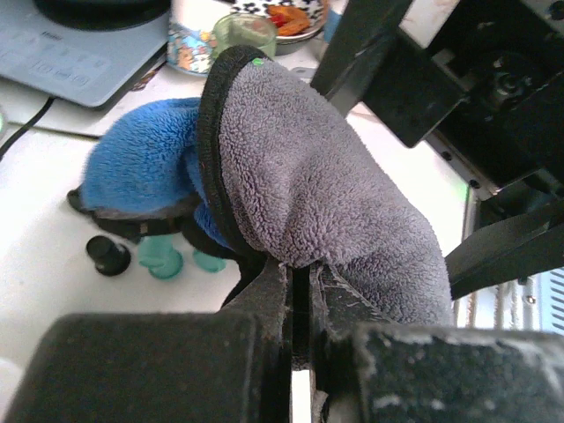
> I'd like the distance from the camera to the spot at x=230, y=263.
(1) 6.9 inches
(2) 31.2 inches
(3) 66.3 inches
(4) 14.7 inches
(4)
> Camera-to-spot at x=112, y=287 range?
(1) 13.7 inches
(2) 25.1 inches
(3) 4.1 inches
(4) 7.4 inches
(1)
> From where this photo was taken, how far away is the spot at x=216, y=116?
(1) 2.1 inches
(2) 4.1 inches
(2)
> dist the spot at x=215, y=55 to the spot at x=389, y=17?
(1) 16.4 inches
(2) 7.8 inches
(1)
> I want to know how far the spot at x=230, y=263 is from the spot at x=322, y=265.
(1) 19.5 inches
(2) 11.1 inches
(2)
